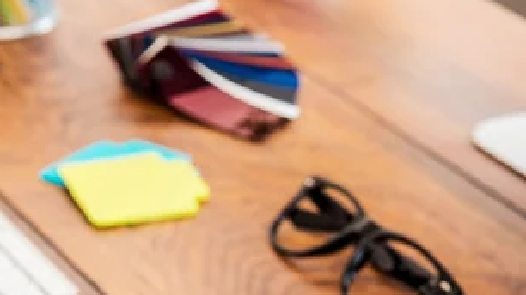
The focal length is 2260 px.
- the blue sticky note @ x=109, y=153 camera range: 4.0 ft
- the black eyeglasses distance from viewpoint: 3.8 ft
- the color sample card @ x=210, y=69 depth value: 4.2 ft
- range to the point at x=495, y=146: 4.2 ft
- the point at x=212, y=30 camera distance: 4.3 ft
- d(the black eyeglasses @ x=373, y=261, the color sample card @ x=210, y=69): 0.6 ft
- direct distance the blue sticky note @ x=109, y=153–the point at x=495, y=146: 0.7 ft
